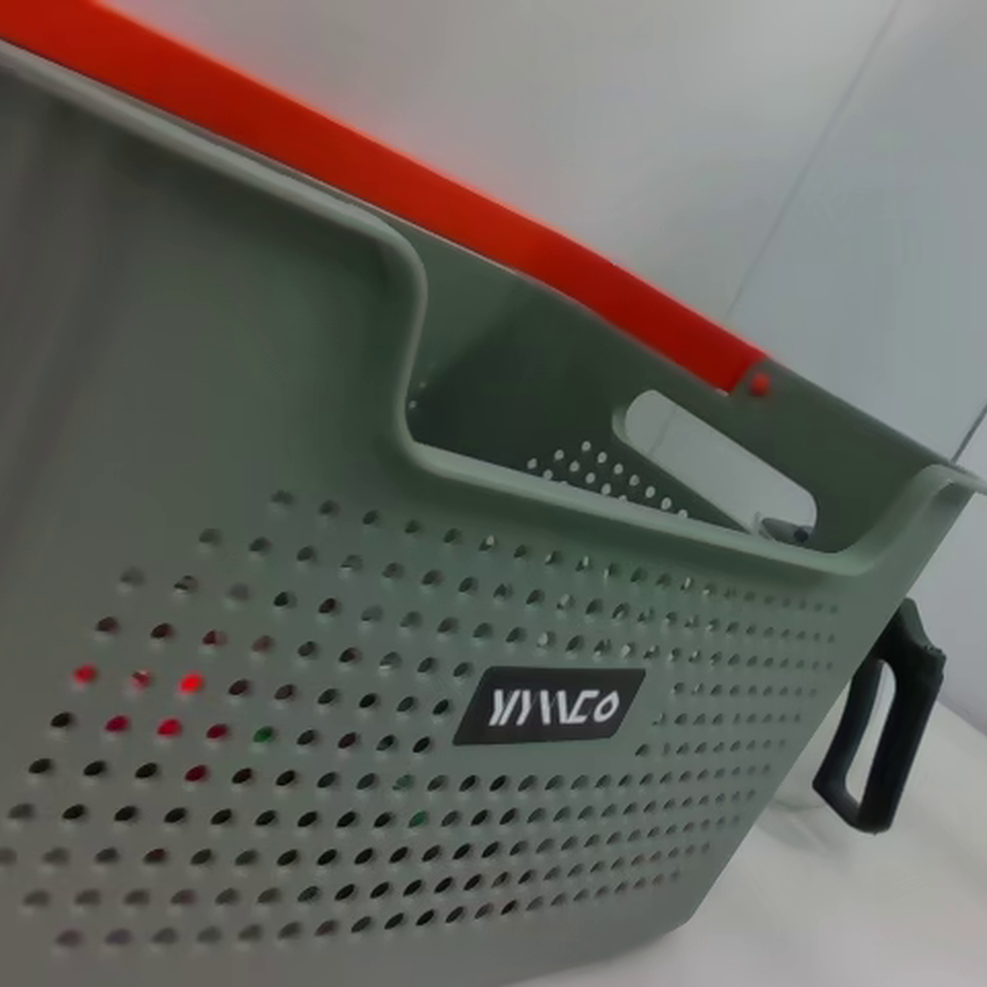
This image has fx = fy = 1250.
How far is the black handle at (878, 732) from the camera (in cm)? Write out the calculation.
Real size ~ 9.8 cm
Opposite edges: (845, 820), (920, 625)
Size in pixels = sqrt((920 - 845)**2 + (820 - 625)**2) = 209 px
Distance from the camera = focal length * real size / size in pixels = 1250 * 9.8 / 209 = 58.6 cm
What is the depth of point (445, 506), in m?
0.252
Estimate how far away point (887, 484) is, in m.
0.456
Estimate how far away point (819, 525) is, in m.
0.475
